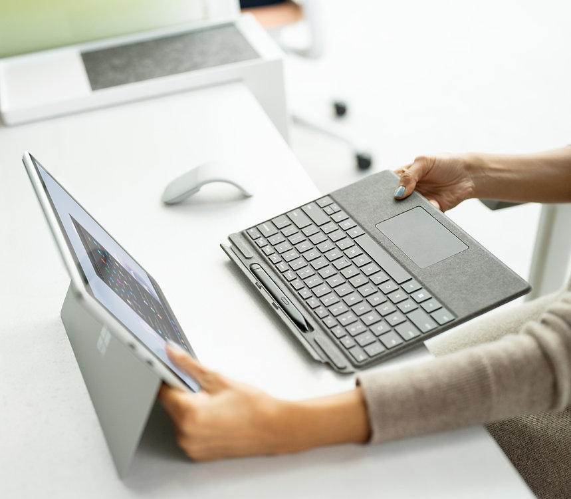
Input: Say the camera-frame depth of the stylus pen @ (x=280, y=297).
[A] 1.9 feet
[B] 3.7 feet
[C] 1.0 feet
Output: [B] 3.7 feet
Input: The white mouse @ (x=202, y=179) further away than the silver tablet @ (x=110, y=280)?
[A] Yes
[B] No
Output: [A] Yes
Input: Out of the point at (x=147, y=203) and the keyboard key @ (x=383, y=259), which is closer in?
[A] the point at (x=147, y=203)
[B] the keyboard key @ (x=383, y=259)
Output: [B] the keyboard key @ (x=383, y=259)
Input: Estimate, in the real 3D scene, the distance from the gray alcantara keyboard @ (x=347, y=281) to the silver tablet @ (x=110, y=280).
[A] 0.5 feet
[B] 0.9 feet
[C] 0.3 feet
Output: [B] 0.9 feet
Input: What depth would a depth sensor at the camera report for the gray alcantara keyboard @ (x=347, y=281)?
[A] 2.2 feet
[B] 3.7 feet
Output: [B] 3.7 feet
